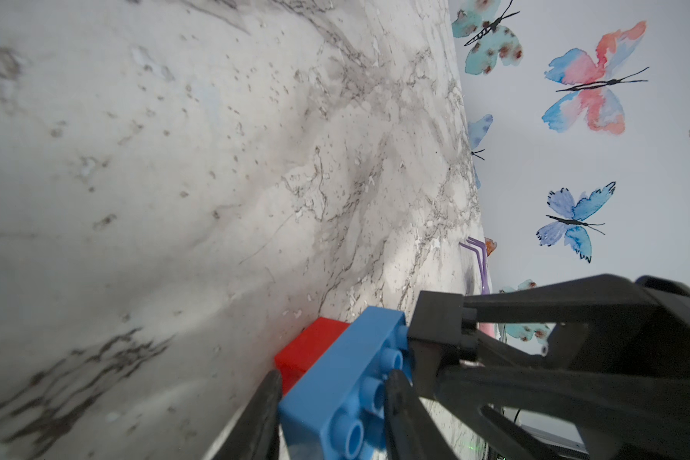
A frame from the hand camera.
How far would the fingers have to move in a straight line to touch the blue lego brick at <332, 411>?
about 2.1 cm
